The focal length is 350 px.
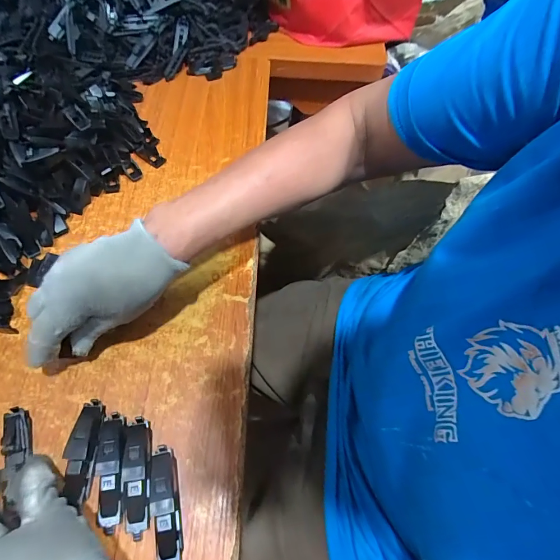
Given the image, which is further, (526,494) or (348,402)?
(348,402)

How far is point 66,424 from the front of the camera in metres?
0.285

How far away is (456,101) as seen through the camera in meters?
0.261

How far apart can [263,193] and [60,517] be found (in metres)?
0.277

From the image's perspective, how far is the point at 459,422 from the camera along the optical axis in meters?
0.253

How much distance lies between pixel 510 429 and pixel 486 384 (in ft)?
0.095

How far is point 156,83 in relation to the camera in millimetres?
523

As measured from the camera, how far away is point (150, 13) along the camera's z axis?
0.530 m

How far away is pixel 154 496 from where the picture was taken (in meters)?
0.254

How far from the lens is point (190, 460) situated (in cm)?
28.5

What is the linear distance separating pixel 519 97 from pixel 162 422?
34.8cm

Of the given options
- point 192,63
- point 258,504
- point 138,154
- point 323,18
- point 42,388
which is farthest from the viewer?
point 323,18

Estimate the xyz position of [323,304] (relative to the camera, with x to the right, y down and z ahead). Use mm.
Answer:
(56, 33, 505)

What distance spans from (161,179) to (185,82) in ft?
0.689

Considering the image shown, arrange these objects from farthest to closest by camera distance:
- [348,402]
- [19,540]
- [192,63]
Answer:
[192,63], [348,402], [19,540]

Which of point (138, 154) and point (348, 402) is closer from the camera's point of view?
point (348, 402)

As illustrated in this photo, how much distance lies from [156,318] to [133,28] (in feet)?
1.583

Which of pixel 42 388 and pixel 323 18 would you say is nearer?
pixel 42 388

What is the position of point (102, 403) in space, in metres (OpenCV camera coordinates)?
(-0.156, 0.108, 0.296)

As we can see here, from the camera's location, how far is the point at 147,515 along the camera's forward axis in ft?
0.842

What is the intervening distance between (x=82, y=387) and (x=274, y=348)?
0.821ft

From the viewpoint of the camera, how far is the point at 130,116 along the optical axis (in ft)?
1.469

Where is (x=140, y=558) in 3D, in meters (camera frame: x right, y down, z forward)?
(-0.102, 0.201, 0.249)
